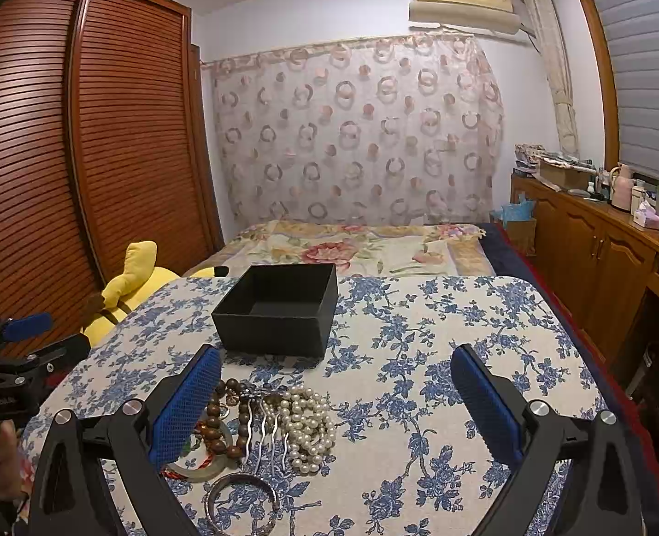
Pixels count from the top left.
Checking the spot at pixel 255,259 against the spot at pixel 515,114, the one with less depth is the spot at pixel 255,259.
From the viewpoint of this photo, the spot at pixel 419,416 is 0.22 m away.
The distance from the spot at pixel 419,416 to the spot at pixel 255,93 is 2.40 m.
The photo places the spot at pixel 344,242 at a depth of 1.39 m.
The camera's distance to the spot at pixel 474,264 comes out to 1.06 m.
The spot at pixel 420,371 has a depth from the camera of 0.27 m.
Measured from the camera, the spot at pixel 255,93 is 1.93 m away.
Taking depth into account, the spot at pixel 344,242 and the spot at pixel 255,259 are 0.44 m apart.
